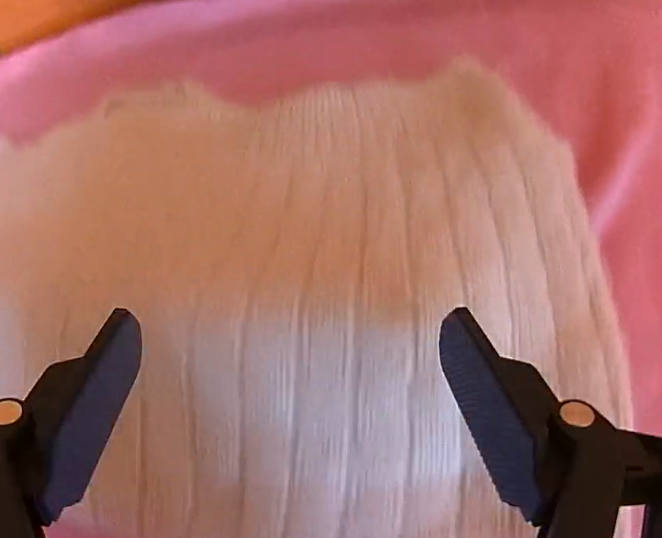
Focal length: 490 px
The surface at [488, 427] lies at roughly 9.3 cm from the camera.
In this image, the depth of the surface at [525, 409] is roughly 8.3 cm.
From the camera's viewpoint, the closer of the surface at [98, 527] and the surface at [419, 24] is the surface at [98, 527].
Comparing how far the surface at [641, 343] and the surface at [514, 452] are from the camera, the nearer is the surface at [514, 452].
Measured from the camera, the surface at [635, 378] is 18.7 cm away.
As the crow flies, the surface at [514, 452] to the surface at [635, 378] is 15.0 cm.
